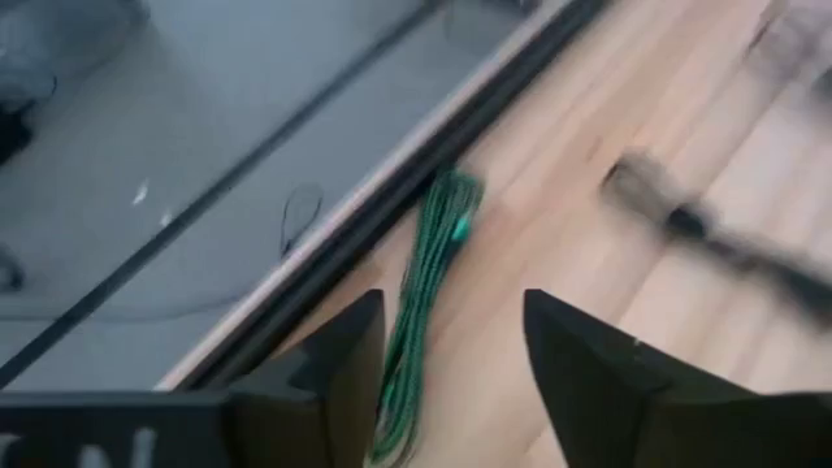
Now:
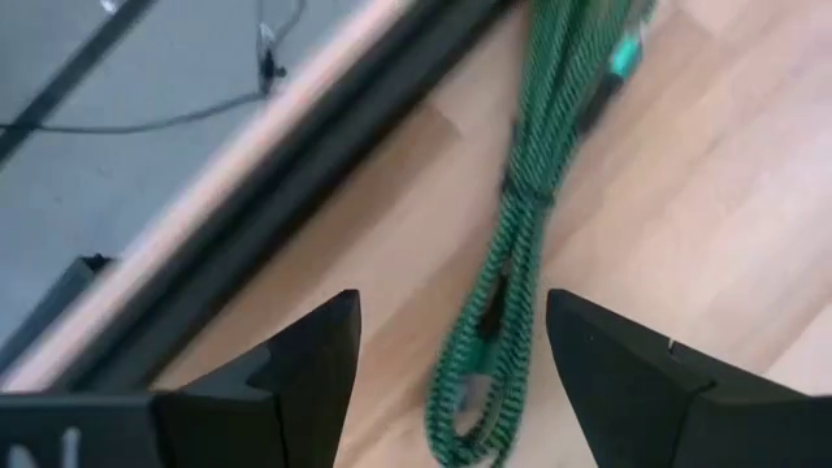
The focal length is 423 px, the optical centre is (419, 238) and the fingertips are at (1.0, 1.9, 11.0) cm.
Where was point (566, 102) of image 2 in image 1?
[434, 253]
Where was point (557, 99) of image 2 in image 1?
[430, 252]
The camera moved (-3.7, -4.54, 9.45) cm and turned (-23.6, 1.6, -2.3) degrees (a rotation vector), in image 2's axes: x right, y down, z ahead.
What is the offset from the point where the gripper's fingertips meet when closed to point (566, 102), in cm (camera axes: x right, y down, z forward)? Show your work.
Same point in image 1: (434, 253)
Lens distortion: small
Corrected for the turn = (434, 253) rotated by (23.6, -1.6, 2.3) degrees = (426, 71)
Parallax in x = 426 - 566 = -140 px
Pixels from centre = 426 - 419 = 7 px
Depth = (focal length · move right - pixels from centre · move ahead) / parallax = (423 · (-3.7) - 7 · 9.45) / (-140) = (-1565.1 - 66.15) / (-140) = -1631.25 / (-140) = 11.7 cm
Right of the camera = (x - centre x) · depth / focal length = (566 - 419) · 11.7 / 423 = 4.1 cm
Down from the camera = (y - centre y) · depth / focal length = (102 - 238) · 11.7 / 423 = -3.8 cm
From the fingertips = (right, down, depth) - fingertips = (4.1, -3.8, 11.7) - (1.0, 1.9, 11.0) = (3.1, -5.7, 0.7) cm
Would the fingertips close on that exact spot? no
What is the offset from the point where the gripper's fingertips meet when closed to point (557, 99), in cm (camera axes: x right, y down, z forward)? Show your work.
Same point in image 1: (430, 252)
Lens distortion: small
Corrected for the turn = (430, 252) rotated by (23.6, -1.6, 2.3) degrees = (422, 70)
Parallax in x = 422 - 557 = -135 px
Pixels from centre = 422 - 419 = 3 px
Depth = (focal length · move right - pixels from centre · move ahead) / parallax = (423 · (-3.7) - 3 · 9.45) / (-135) = (-1565.1 - 28.35) / (-135) = -1593.45 / (-135) = 11.8 cm
Right of the camera = (x - centre x) · depth / focal length = (557 - 419) · 11.8 / 423 = 3.8 cm
Down from the camera = (y - centre y) · depth / focal length = (99 - 238) · 11.8 / 423 = -3.9 cm
From the fingertips = (right, down, depth) - fingertips = (3.8, -3.9, 11.8) - (1.0, 1.9, 11.0) = (2.8, -5.8, 0.8) cm
Would the fingertips close on that exact spot? no
